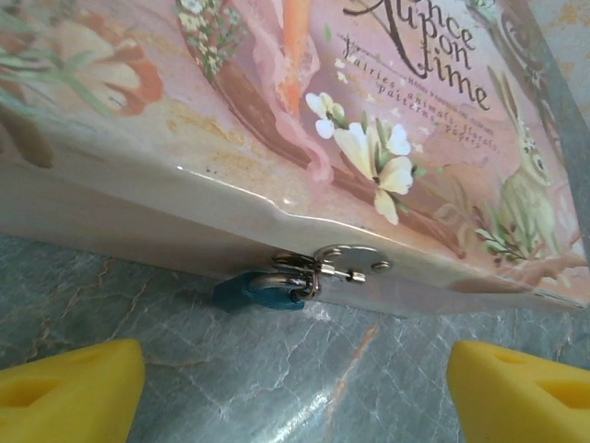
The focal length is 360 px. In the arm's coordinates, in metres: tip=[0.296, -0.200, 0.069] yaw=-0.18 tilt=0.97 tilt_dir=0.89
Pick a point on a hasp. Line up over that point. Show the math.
Hasp: pixel (346, 263)
Where the gripper would land: (209, 357)
Offset right in the picture ≈ 0.006 m
Offset up in the picture ≈ 0.022 m
Picture right, in the arm's axes = (cos(yaw), sin(yaw)) = (cos(-0.18), sin(-0.18)) = (0.984, -0.179)
Picture up, in the arm's axes = (-sin(yaw), cos(yaw)) = (0.179, 0.984)
Move = offset right × picture right + offset up × picture up = 0.006 × (0.984, -0.179) + 0.022 × (0.179, 0.984) = (0.010, 0.021) m
Goal = tip + move = (0.296, -0.200) + (0.010, 0.021) = (0.306, -0.179) m
Distance to move = √(0.010² + 0.021²) = 0.023 m
Lined up before the move (within 0.02 m)? 0.023 ≥ 0.02, so no
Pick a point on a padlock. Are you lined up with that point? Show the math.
Padlock: pixel (263, 291)
Where the gripper would land: (209, 357)
Offset right in the picture ≈ -0.001 m
Offset up in the picture ≈ 0.018 m
Picture right, in the arm's axes = (cos(yaw), sin(yaw)) = (cos(-0.18), sin(-0.18)) = (0.984, -0.179)
Picture up, in the arm's axes = (-sin(yaw), cos(yaw)) = (0.179, 0.984)
Move = offset right × picture right + offset up × picture up = -0.001 × (0.984, -0.179) + 0.018 × (0.179, 0.984) = (0.002, 0.018) m
Goal = tip + move = (0.296, -0.200) + (0.002, 0.018) = (0.298, -0.182) m
Distance to move = √(0.002² + 0.018²) = 0.018 m
Lined up (within 0.02 m)? 0.018 < 0.02, so yes
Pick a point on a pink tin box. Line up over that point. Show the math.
Pink tin box: pixel (277, 111)
Where the gripper would land: (209, 357)
Offset right in the picture ≈ -0.023 m (measured in the arm's xy plane; from this camera angle, the point appears right of the landing spot)
Offset up in the picture ≈ 0.049 m
Picture right, in the arm's axes = (cos(yaw), sin(yaw)) = (cos(-0.18), sin(-0.18)) = (0.984, -0.179)
Picture up, in the arm's axes = (-sin(yaw), cos(yaw)) = (0.179, 0.984)
Move = offset right × picture right + offset up × picture up = -0.023 × (0.984, -0.179) + 0.049 × (0.179, 0.984) = (-0.014, 0.052) m
Goal = tip + move = (0.296, -0.200) + (-0.014, 0.052) = (0.282, -0.148) m
Distance to move = √((-0.014)² + 0.052²) = 0.054 m
Lined up before the move (within 0.02 m)? 0.054 ≥ 0.02, so no
